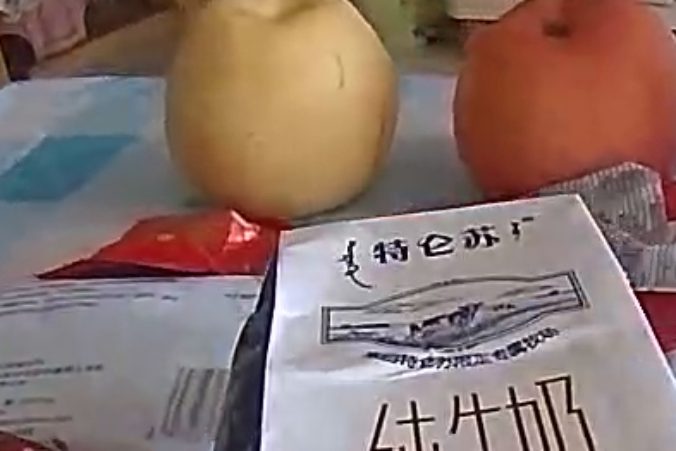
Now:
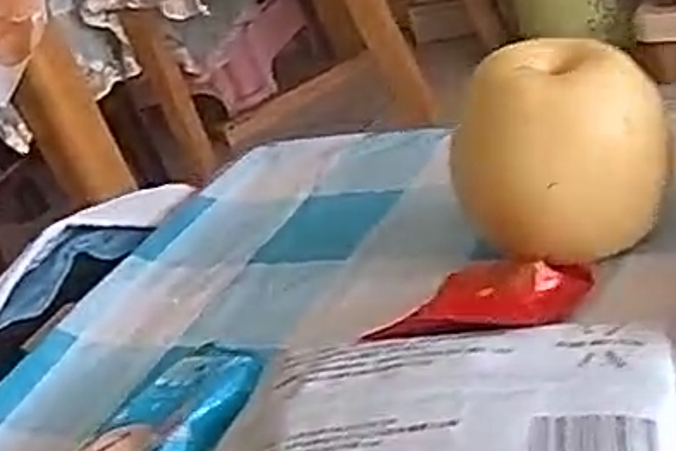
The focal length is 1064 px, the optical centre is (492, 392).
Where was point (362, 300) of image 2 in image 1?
[61, 241]
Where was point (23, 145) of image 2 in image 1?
out of view
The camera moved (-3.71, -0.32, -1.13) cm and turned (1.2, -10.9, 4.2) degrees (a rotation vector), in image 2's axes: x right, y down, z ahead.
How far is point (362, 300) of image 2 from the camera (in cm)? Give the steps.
In image 1: (61, 241)
Lens distortion: too large to triangulate
Depth by eye ≈ 40.3 cm
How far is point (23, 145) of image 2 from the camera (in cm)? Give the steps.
In image 1: out of view, so can't triangulate
Depth by eye ≈ 143.0 cm
